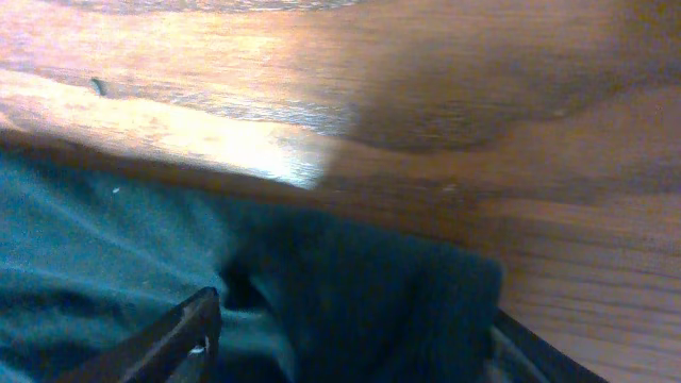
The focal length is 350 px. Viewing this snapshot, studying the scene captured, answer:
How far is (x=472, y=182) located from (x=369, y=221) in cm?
3.0

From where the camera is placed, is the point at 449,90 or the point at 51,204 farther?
the point at 51,204

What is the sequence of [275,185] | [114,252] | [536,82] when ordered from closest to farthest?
[536,82], [275,185], [114,252]

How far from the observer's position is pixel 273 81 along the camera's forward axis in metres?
0.099

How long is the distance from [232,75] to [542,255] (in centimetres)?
9.9

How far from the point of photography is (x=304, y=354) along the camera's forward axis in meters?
0.112

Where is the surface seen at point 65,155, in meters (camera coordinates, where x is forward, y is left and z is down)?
(0.126, 0.100, -0.013)

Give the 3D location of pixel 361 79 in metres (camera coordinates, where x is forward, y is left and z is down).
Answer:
(0.092, -0.006, -0.030)

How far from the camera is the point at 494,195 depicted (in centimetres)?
8.9

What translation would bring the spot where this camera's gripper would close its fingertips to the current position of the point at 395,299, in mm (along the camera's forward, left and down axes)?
(5, -17, -3)

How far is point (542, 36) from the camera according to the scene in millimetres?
79

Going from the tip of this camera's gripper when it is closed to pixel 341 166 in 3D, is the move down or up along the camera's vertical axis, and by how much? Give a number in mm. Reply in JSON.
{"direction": "up", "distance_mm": 42}

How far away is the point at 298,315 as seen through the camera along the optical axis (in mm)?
110

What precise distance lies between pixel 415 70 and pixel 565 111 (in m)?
0.037

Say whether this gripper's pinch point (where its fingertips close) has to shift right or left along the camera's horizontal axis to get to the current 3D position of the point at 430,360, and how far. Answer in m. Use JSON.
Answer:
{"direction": "right", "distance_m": 0.027}

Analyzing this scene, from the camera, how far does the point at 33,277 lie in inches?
5.61

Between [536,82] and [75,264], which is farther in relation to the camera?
[75,264]

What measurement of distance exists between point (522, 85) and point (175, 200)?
108mm

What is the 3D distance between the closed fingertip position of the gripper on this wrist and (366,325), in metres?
0.014

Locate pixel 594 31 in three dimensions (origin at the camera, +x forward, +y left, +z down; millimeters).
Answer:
(77, -58, -36)

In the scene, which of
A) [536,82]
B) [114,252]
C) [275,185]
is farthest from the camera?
[114,252]

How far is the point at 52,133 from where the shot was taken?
0.410ft

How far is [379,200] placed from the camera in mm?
98

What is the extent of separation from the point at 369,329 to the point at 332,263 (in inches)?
0.91

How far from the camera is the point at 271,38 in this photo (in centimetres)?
9.7
